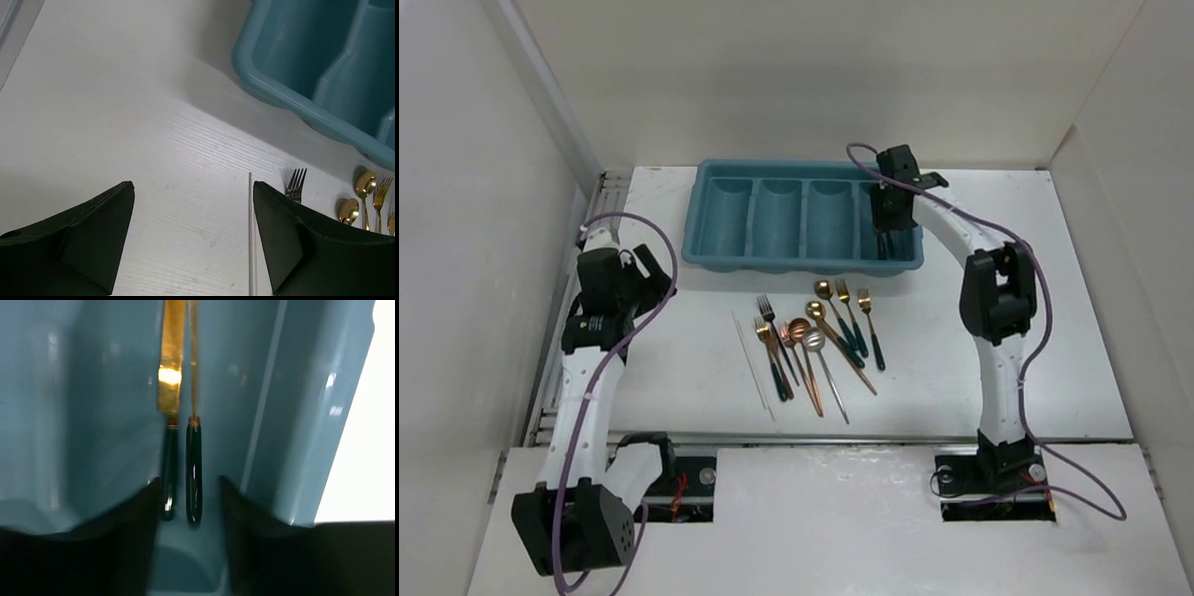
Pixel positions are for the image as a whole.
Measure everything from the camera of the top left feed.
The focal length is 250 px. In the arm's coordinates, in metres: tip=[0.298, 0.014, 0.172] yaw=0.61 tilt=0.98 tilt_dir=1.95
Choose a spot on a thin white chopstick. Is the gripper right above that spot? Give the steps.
Thin white chopstick: pixel (250, 239)
Going straight down, the gripper lands at: (153, 179)
Gap right in the picture ≈ 0.131 m
Gap up in the picture ≈ -0.084 m
Picture right, in the arm's axes = (cos(yaw), sin(yaw)) = (cos(0.61), sin(0.61)) = (0.820, 0.573)
Picture up, in the arm's axes = (-sin(yaw), cos(yaw)) = (-0.573, 0.820)
Move = gap right × picture right + gap up × picture up = 0.131 × (0.820, 0.573) + (-0.084) × (-0.573, 0.820) = (0.156, 0.006) m
Goal = tip + move = (0.298, 0.014) + (0.156, 0.006) = (0.454, 0.020) m
Distance to move = √(0.156² + 0.006²) = 0.156 m
Lined up (within 0.02 m)? 0.156 ≥ 0.02, so no
